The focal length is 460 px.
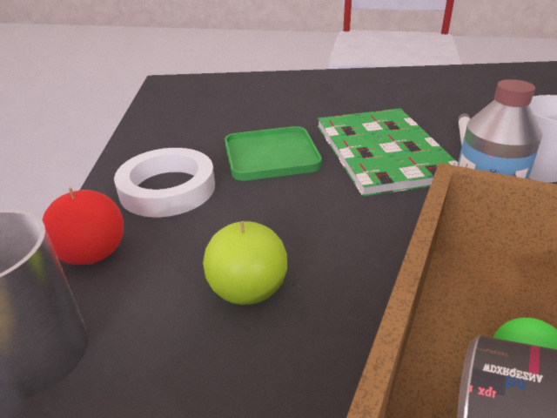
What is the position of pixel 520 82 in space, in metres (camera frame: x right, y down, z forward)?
(0.213, -0.112, 0.407)

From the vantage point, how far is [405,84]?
76.8 cm

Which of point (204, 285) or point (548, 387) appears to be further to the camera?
point (204, 285)

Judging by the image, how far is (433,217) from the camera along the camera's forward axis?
0.348 m

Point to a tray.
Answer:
[271, 153]

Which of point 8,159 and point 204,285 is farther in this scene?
point 8,159

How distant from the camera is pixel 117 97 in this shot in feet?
8.413

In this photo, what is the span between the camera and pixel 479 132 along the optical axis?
41.4 centimetres

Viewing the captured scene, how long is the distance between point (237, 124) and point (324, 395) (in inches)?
17.16

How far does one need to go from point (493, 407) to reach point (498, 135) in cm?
25.3

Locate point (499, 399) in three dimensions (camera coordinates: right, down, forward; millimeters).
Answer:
(110, 95, 229)

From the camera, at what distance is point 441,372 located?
1.057 feet

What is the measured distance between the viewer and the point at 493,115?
1.338ft

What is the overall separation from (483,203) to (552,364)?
0.632 ft

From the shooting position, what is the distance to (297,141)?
60.8cm

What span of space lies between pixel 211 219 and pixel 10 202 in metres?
1.585

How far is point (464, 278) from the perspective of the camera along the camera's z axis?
15.59 inches

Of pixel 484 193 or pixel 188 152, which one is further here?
pixel 188 152

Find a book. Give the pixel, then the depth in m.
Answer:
(384, 151), 0.561 m
